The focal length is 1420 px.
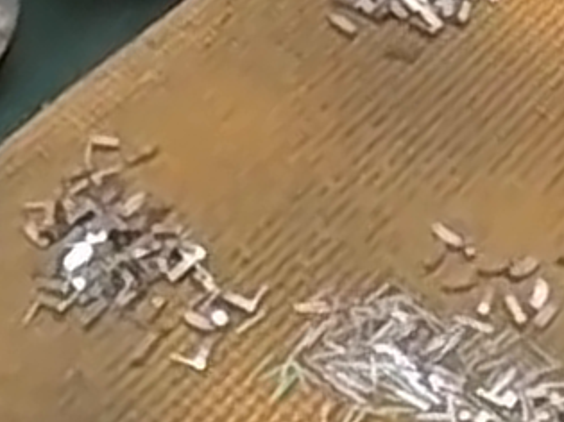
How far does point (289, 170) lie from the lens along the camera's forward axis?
16.44 inches

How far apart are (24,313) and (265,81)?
4.31 inches

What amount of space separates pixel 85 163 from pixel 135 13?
79mm

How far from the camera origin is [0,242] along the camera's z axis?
0.401 metres

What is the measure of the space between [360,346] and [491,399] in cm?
3.6

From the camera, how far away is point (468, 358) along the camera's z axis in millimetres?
375

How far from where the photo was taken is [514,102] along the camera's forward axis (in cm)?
43.5

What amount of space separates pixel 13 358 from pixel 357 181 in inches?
4.43

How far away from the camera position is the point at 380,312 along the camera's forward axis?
386 millimetres

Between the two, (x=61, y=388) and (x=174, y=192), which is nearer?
(x=61, y=388)

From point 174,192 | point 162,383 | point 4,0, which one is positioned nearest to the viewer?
point 162,383

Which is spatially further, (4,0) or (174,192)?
(4,0)

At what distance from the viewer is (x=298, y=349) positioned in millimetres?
378

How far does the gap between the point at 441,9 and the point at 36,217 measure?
5.85 inches

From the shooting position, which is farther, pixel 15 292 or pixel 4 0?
pixel 4 0

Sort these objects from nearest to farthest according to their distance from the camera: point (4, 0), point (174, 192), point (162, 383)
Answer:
point (162, 383), point (174, 192), point (4, 0)

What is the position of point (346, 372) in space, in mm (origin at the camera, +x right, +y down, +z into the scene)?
(17, 42, 373)

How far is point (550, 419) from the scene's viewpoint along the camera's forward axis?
1.189ft

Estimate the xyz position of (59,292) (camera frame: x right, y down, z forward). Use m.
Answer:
(-0.061, 0.023, 0.389)

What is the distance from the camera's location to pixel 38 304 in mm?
387

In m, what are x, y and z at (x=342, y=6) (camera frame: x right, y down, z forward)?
(0.020, -0.067, 0.460)

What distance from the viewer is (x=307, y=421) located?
1.196 feet

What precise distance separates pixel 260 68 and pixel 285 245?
0.069 m
